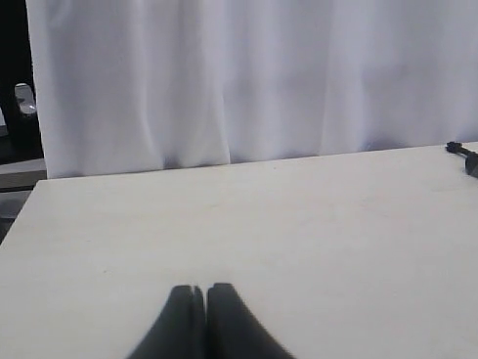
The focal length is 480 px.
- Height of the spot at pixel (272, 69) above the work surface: 13.0 centimetres
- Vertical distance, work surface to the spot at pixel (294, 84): 10.8 centimetres
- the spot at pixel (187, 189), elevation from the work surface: 0.0 centimetres
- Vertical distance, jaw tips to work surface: 19.4 centimetres
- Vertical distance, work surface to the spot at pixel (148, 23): 20.1 centimetres
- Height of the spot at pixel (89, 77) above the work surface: 14.2 centimetres
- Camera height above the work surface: 28.0 centimetres
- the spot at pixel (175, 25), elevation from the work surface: 19.5 centimetres
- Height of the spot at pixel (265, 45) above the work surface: 16.2 centimetres
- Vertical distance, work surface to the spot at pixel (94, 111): 9.7 centimetres
